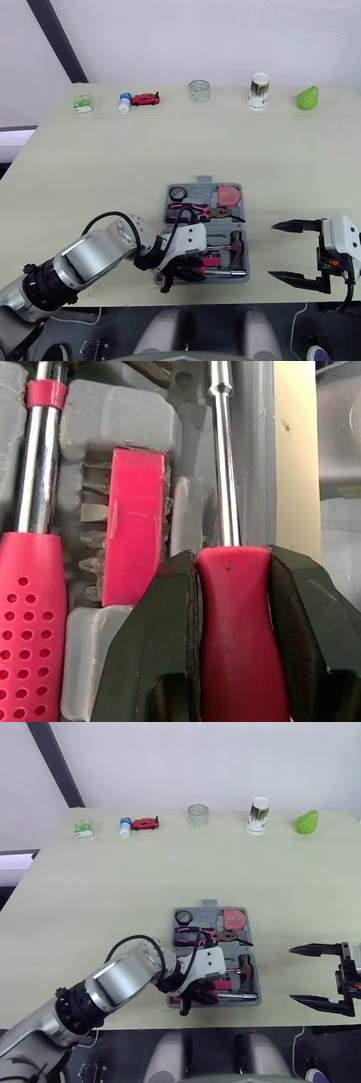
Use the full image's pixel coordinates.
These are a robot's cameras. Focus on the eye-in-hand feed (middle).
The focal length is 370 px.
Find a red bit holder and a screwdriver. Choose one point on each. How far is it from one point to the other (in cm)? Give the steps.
Red bit holder: pixel (135, 524), depth ≈ 10.9 cm
Screwdriver: pixel (221, 438), depth ≈ 11.7 cm
Offset in the image plane ≈ 3.7 cm
Depth offset = 11.7 − 10.9 = 0.8 cm
Straight-line distance = √(offset in the image plane² + depth offset²) = √(3.7² + 0.8²) = 3.8 cm
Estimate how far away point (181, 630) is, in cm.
6.6
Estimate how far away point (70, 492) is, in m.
0.111
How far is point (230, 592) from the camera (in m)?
0.085
